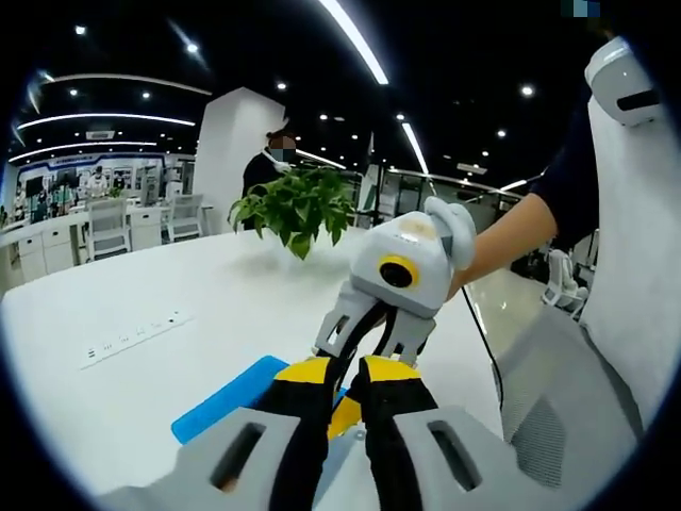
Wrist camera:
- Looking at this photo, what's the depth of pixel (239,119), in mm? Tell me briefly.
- I'd say 2514 mm.
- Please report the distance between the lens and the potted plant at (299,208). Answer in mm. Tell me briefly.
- Approximately 576 mm.
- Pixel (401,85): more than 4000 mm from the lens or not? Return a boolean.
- false
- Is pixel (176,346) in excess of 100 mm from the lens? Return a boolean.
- true
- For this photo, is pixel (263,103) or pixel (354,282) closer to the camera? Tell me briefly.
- It's pixel (354,282).
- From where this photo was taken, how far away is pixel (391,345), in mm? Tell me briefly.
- Its depth is about 154 mm.
